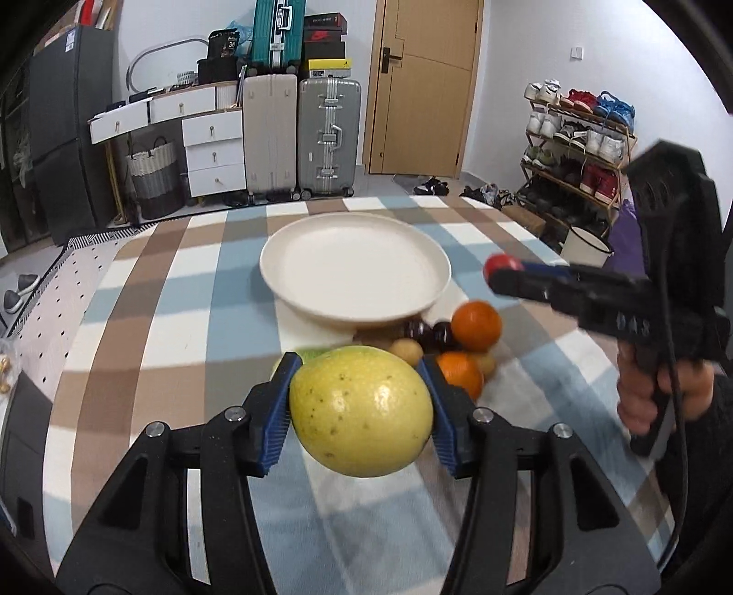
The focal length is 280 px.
[request] Range to the spot at (154, 368)? No need to be exact. Spell it out.
[reply] twenty-two centimetres
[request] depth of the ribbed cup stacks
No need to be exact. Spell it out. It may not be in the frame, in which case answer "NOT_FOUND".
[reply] NOT_FOUND
[request] Find a yellow speckled fruit and give the pixel. It may not be in the frame, in which case answer "NOT_FOUND".
[reply] (362, 412)
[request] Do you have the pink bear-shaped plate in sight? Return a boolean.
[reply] false
[request] distance from camera to the spot at (327, 272)? No need to be exact. Spell it out.
[reply] thirty-five centimetres
[request] Where in the image can you see a cream plate? It may not be in the frame, in which case answer "NOT_FOUND".
[reply] (355, 270)
